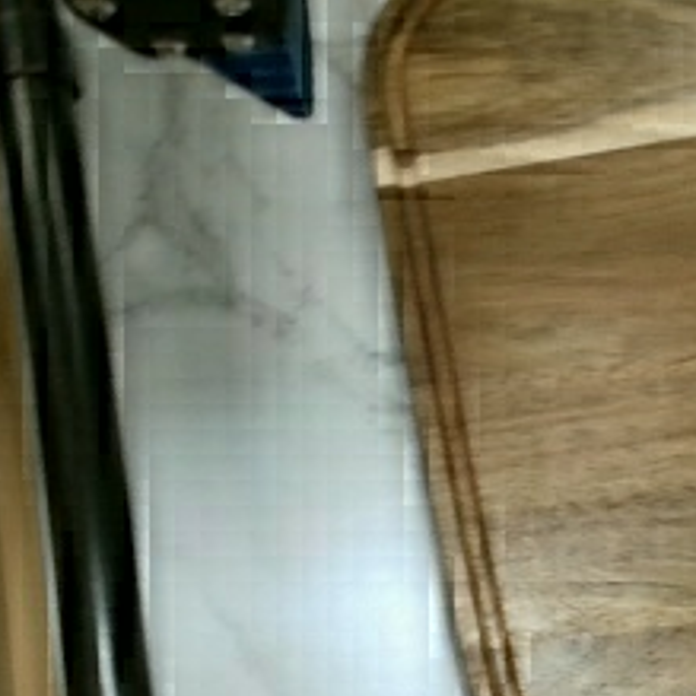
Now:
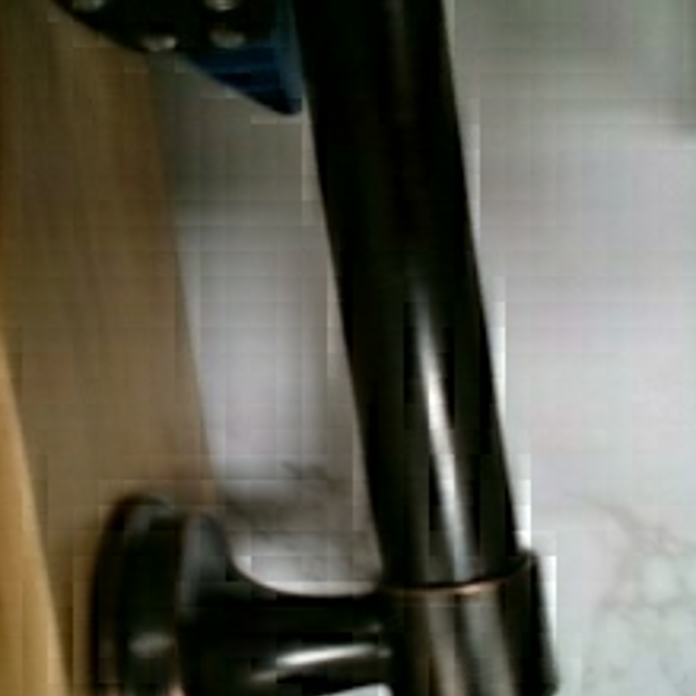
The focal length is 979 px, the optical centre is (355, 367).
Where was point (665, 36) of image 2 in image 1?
[379, 462]
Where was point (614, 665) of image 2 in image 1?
out of view
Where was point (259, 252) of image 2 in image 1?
hidden
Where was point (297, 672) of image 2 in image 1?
out of view
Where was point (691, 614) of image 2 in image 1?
out of view
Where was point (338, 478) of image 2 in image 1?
out of view
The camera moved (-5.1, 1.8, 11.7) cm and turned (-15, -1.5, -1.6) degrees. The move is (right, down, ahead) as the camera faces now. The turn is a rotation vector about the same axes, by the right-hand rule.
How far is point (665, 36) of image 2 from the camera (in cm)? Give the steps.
Match in image 1: (379, 462)
Lens distortion: small
Corrected for the turn = (379, 462) rotated by (15, 1.5, 1.6) degrees = (406, 205)
Shift in x = 406 - 665 = -259 px
Pixels from centre = 406 - 355 = 51 px
Depth = (focal length · move right - pixels from centre · move ahead) / shift = (979 · (-5.1) - 51 · 11.7) / (-259) = (-4992.9 - 596.7) / (-259) = -5589.6 / (-259) = 21.6 cm
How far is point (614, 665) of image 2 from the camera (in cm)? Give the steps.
Match in image 1: out of view, so can't triangulate
Estimated depth ≈ 22.9 cm
